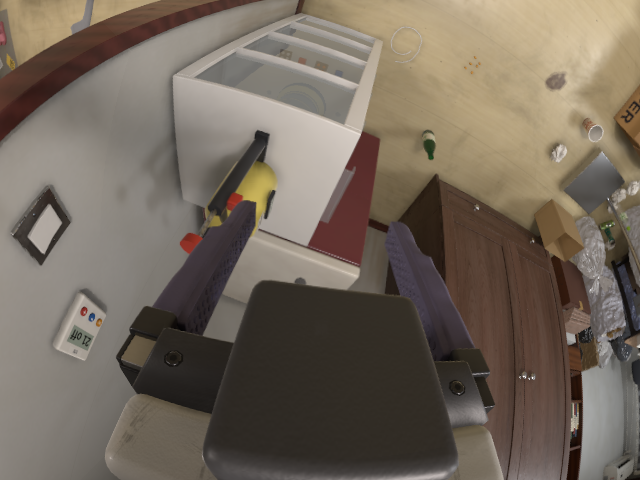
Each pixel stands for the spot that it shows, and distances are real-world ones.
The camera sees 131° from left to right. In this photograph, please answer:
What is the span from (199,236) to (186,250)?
3.5 centimetres

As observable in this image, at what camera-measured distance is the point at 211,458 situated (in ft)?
0.07

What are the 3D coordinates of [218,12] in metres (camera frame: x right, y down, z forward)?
(-0.227, -0.509, 0.450)

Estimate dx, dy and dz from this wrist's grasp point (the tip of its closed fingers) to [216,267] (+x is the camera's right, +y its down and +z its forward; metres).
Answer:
(-0.041, 0.021, -0.066)

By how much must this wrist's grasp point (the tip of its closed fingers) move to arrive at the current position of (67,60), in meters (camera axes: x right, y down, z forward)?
(-0.306, -0.206, 0.018)

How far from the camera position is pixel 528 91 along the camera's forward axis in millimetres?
928

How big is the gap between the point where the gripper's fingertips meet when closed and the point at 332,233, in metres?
0.77

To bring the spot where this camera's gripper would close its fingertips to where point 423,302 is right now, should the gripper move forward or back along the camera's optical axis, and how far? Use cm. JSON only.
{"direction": "back", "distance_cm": 6.6}

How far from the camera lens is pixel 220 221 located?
1.574 ft

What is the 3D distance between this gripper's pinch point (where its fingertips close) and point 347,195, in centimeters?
91.3

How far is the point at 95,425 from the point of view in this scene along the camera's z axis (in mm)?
463

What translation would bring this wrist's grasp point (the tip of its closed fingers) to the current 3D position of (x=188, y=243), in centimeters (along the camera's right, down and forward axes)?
(-17.9, 1.5, 18.1)

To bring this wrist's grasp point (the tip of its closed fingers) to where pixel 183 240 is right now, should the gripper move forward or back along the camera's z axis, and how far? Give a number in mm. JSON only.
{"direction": "forward", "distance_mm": 178}

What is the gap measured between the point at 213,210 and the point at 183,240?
0.241 ft

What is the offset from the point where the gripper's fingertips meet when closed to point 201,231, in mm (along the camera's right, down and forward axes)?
(-171, -2, 207)

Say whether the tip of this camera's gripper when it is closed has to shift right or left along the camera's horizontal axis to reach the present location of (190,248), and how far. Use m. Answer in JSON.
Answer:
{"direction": "left", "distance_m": 0.181}

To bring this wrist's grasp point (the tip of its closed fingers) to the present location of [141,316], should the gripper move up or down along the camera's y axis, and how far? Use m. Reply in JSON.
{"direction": "down", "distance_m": 0.033}

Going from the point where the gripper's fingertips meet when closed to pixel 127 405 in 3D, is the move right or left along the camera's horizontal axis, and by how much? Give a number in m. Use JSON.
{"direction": "left", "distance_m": 0.040}

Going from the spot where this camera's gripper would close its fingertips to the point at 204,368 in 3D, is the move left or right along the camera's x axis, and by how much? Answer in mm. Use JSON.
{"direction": "left", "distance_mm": 27}
